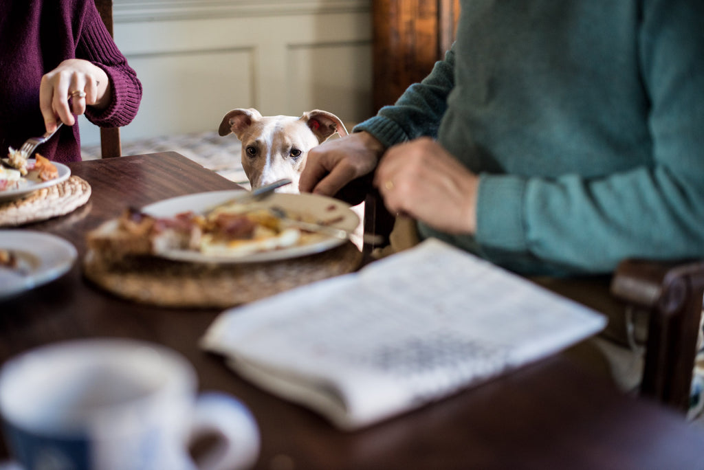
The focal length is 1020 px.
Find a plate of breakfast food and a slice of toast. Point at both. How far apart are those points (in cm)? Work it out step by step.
Plate of breakfast food: at (226, 228), depth ≈ 118.6 cm
Slice of toast: at (141, 236), depth ≈ 114.4 cm
Offset in the image plane ≈ 9.1 cm
Depth offset = 118.6 − 114.4 = 4.2 cm
Total distance = √(offset in the image plane² + depth offset²) = √(9.1² + 4.2²) = 10.0 cm
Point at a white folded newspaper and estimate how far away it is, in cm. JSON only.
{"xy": [396, 334], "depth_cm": 92.8}
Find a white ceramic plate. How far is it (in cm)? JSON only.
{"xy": [282, 200], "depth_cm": 135.3}
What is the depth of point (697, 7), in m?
1.12
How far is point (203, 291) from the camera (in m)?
1.10
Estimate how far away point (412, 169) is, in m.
1.22
